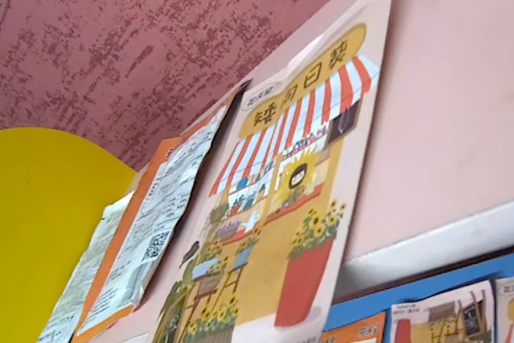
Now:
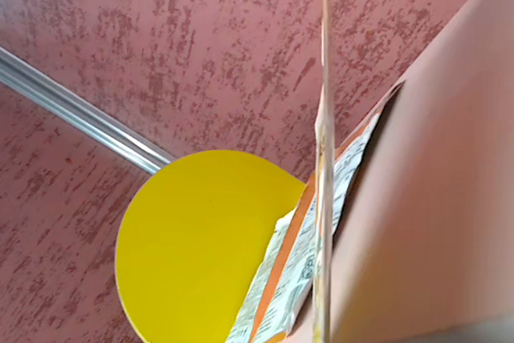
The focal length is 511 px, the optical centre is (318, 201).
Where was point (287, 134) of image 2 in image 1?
[114, 122]
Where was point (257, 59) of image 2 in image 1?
[87, 38]
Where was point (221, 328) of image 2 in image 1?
[35, 321]
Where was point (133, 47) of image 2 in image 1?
out of view
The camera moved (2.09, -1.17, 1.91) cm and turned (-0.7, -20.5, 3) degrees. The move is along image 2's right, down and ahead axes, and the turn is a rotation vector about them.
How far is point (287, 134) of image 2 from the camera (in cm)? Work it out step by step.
Same point in image 1: (114, 122)
Lens distortion: small
Without the rotation = (114, 122) rotated by (0.7, 20.5, -3) degrees = (303, 127)
Parallax in x = 303 - 287 = 16 px
Pixels from centre = 303 - 318 = -15 px
Depth = (focal length × move right - pixels from centre × move ahead) / parallax = (511 × 2.09 - (-15) × 1.91) / 16 = (1067.99 - (-28.65)) / 16 = 1096.64 / 16 = 68.5 cm
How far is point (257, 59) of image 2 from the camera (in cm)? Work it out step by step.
Same point in image 1: (87, 38)
Lens distortion: small, but non-square pixels can throw off triangulation
Estimated depth ≈ 59.5 cm
